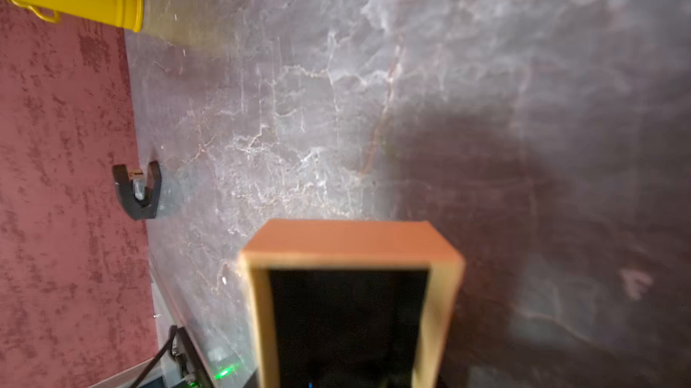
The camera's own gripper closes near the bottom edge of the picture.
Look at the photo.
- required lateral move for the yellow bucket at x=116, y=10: Left.
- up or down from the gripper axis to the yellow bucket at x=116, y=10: Up.
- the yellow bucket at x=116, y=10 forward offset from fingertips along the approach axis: 26.2 cm.
